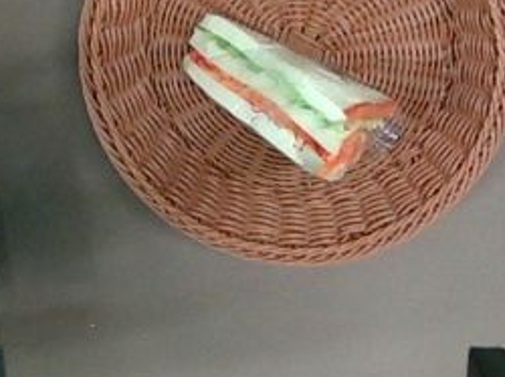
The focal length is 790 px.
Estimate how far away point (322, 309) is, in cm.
64.0
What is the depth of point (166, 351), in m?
0.658
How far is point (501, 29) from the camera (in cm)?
50.5
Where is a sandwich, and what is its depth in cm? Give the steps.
Pixel: (289, 93)
Edges: (266, 141), (307, 58)
Apparent size = sqrt((307 - 266)^2 + (141 - 58)^2) = 93 px
Real size: about 6.1 cm
Distance from the camera = focal length * real size / apparent size = 790 * 6.1 / 93 = 51.8 cm
